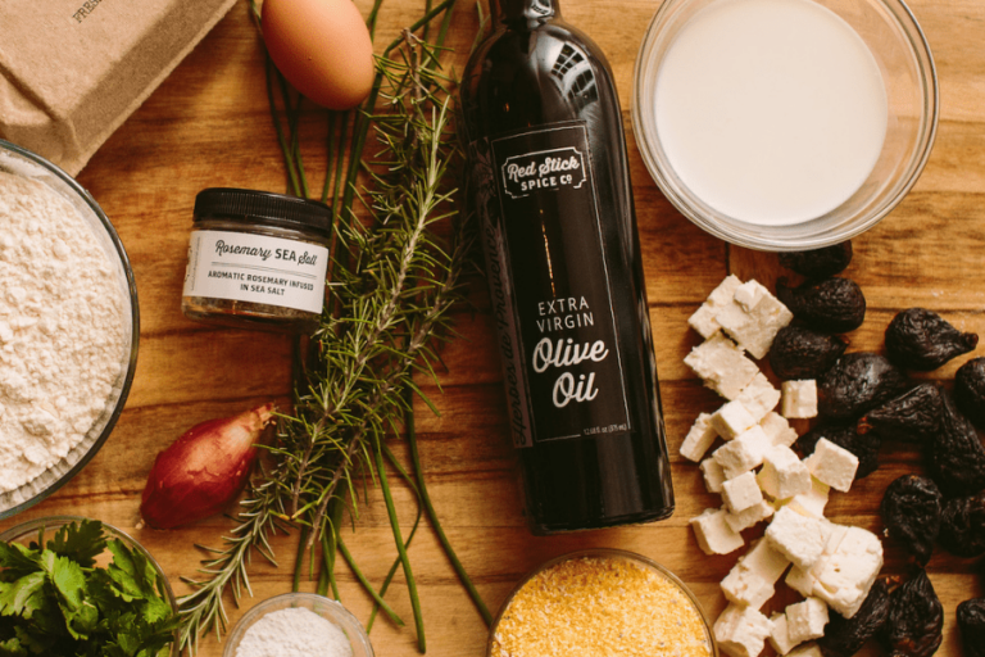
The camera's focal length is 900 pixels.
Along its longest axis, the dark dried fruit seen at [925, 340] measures 1.6 inches.
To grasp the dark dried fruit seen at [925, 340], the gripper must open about 1.1 inches.
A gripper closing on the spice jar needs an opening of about 2.1 inches.
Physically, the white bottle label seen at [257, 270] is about 2.1 inches in length.
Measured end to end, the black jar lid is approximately 2.1 inches.
